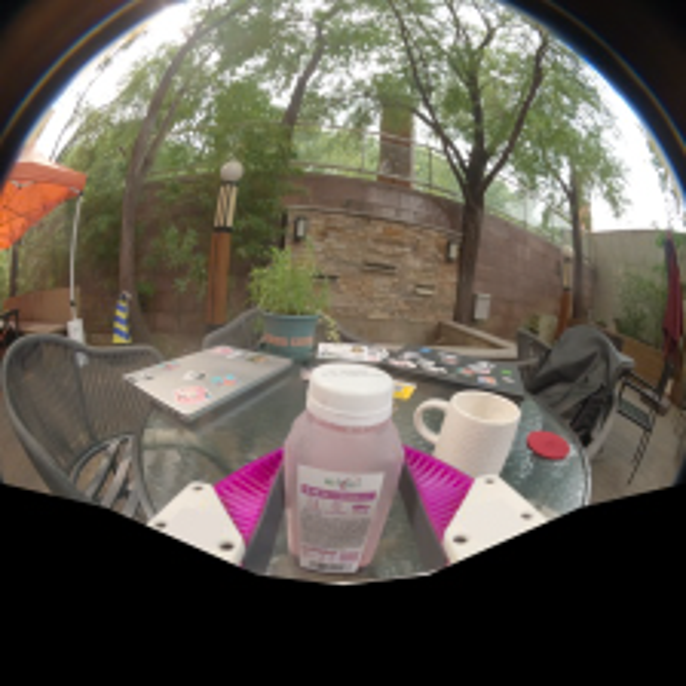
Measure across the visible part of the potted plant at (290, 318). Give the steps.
Physical size ≈ 26.6 cm
Opposite edges: (284, 251), (294, 355)
Size in the image = √((294 − 284)² + (355 − 251)²) = 104 px
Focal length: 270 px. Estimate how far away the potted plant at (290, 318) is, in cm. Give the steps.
Distance = focal length × physical size / size in the image = 270 × 26.6 / 104 = 69.1 cm
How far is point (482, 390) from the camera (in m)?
0.527
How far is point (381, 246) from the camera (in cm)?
342.4
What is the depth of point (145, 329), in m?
2.563
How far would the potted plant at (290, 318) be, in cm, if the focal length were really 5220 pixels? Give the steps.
Distance = focal length × physical size / size in the image = 5220 × 26.6 / 104 = 1335.1 cm
